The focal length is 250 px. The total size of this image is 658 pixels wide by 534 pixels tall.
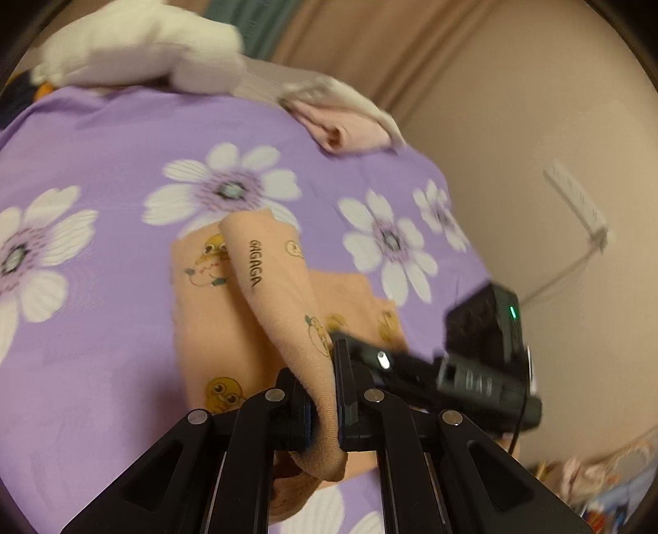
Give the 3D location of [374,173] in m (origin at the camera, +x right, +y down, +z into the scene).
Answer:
(0.105, -0.248, 0.537)

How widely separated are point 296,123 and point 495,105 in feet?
3.572

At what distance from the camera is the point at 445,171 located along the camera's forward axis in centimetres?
113.0

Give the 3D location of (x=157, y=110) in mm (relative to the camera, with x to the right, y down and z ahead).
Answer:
(-306, -308, 298)

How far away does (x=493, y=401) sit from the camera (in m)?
0.099

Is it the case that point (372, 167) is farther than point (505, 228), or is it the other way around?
point (505, 228)

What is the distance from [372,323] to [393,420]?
229 mm

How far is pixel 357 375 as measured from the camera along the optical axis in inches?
3.56

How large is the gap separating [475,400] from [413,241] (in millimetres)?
438

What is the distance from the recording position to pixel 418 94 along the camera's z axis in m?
1.135

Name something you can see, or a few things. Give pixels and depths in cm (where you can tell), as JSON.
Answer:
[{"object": "purple floral bedspread", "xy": [103, 136]}, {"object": "folded pink cloth", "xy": [350, 132], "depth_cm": 44.6}, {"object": "white plush blanket", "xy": [136, 54]}, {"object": "white power strip", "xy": [576, 201]}]

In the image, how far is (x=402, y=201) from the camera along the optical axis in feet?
1.920

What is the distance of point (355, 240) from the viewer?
0.400 meters

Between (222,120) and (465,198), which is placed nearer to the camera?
(222,120)

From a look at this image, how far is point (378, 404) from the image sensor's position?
0.237 ft

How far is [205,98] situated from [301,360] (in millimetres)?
511

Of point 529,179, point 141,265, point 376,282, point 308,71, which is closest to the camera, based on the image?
point 141,265

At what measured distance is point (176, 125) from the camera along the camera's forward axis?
0.327m
